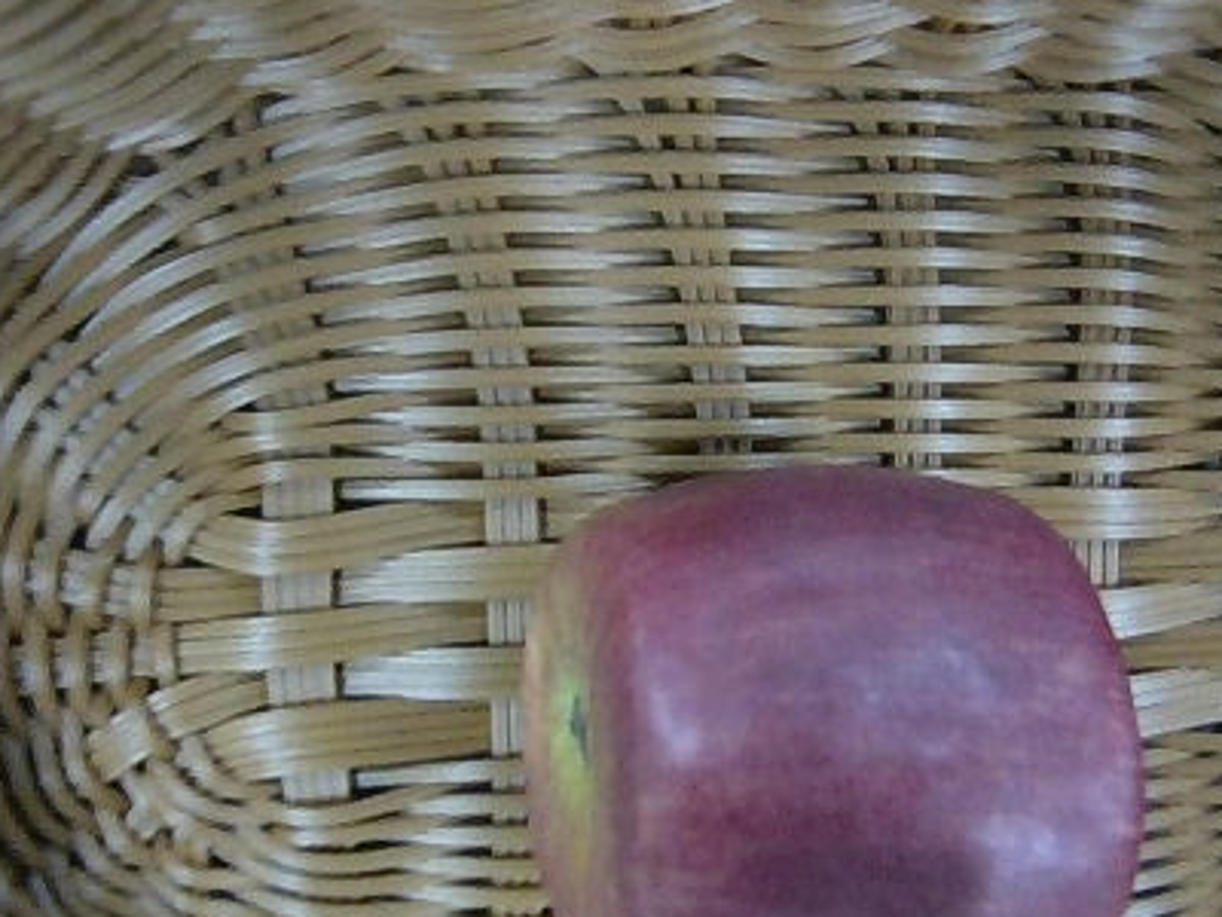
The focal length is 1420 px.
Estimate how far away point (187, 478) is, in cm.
21.5
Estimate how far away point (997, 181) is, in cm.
22.3
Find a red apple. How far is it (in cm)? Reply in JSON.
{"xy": [832, 747], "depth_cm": 15.8}
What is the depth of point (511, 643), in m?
0.223
